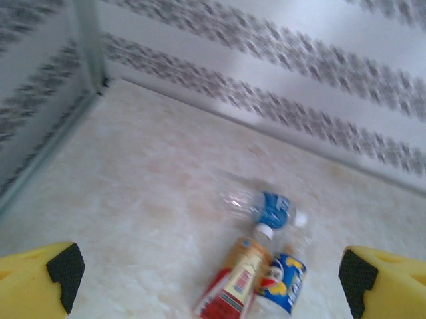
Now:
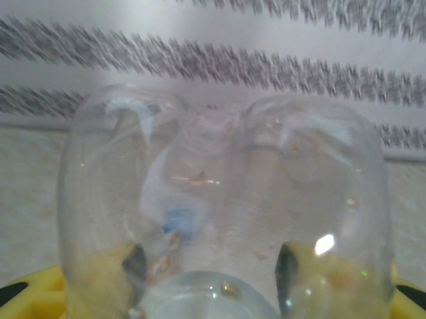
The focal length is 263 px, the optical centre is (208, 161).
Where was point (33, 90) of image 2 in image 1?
[168, 56]
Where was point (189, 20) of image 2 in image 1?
[346, 25]
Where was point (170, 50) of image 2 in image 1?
[311, 49]
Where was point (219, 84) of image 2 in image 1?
[345, 93]
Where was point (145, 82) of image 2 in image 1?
[272, 73]
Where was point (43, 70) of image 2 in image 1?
[186, 40]
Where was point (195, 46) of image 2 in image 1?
[337, 52]
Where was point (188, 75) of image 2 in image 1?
[317, 77]
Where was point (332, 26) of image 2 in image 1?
out of view
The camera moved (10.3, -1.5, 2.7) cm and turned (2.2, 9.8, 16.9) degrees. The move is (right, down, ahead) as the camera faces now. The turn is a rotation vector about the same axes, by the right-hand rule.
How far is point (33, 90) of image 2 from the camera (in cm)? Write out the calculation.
Match in image 1: (168, 56)
Lens distortion: small
With the camera's turn undone = (168, 56) rotated by (-2.2, -9.8, -16.9) degrees = (93, 86)
Disparity in x = 93 - 33 = 60 px
Pixels from centre = 93 - 208 = -115 px
Depth = (focal length * move right - pixels from centre * move ahead) / disparity = (263 * 10.3 - (-115) * 2.7) / 60 = (2708.9 - (-310.5)) / 60 = 3019.4 / 60 = 50.3 cm
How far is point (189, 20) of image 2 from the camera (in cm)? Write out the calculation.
Match in image 1: (346, 25)
Lens distortion: small
With the camera's turn undone = (346, 25) rotated by (-2.2, -9.8, -16.9) degrees = (252, 20)
Disparity in x = 252 - 189 = 63 px
Pixels from centre = 252 - 208 = 44 px
Depth = (focal length * move right - pixels from centre * move ahead) / disparity = (263 * 10.3 - 44 * 2.7) / 63 = (2708.9 - 118.8) / 63 = 2590.1 / 63 = 41.1 cm
